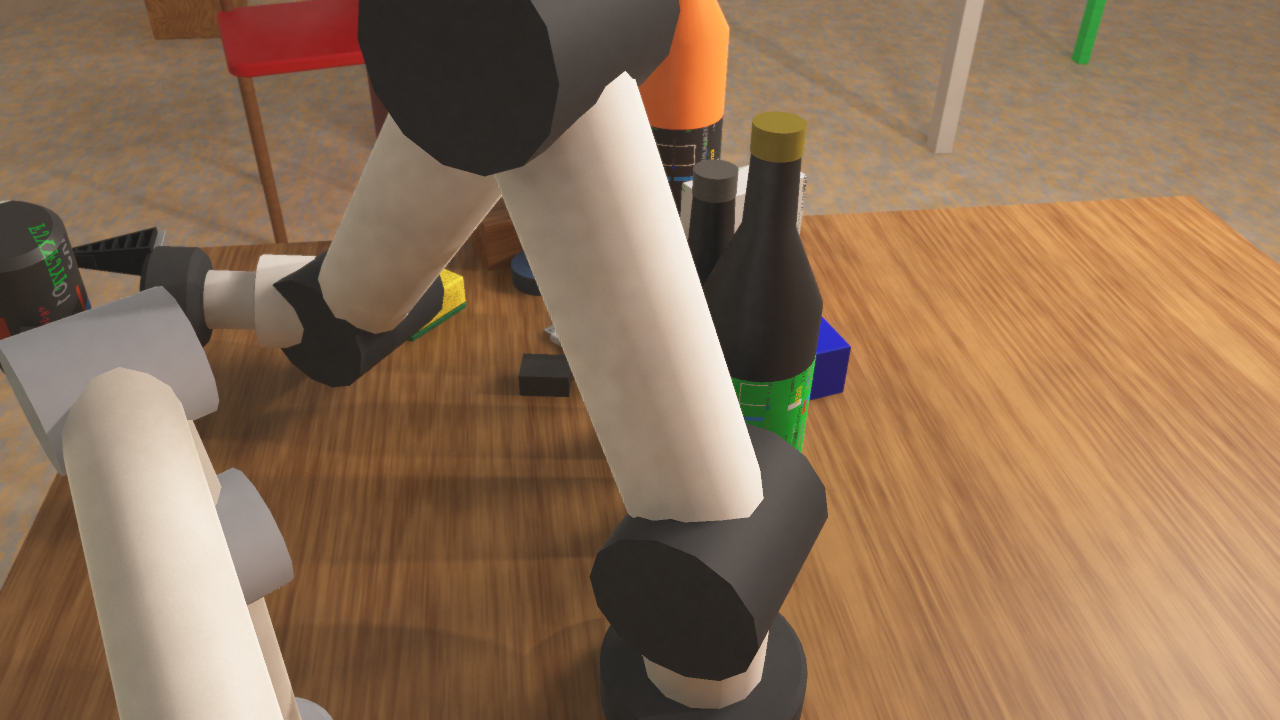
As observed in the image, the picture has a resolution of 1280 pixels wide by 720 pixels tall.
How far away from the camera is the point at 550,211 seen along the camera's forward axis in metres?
0.415

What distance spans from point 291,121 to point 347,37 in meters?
0.845

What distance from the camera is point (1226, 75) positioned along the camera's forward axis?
3.470 m

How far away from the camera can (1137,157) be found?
9.554ft

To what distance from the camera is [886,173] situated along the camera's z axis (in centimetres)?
279.8

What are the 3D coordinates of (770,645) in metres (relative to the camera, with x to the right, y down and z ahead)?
(0.077, 0.169, 0.591)

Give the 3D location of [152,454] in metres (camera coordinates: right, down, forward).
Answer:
(-0.178, 0.035, 0.365)

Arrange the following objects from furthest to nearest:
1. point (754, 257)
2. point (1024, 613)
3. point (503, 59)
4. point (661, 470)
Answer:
point (1024, 613) → point (754, 257) → point (661, 470) → point (503, 59)

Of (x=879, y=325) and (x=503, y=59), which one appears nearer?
(x=503, y=59)

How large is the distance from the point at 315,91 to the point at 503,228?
252.9cm

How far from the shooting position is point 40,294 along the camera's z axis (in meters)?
0.698

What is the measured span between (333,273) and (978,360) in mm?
553

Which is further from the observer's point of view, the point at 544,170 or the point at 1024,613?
the point at 1024,613

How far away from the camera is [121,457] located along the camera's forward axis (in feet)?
1.185

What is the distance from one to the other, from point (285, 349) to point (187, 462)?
0.412m

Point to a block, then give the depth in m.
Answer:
(545, 375), 0.823 m

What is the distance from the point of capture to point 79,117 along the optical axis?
3.017 m

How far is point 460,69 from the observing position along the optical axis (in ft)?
1.240
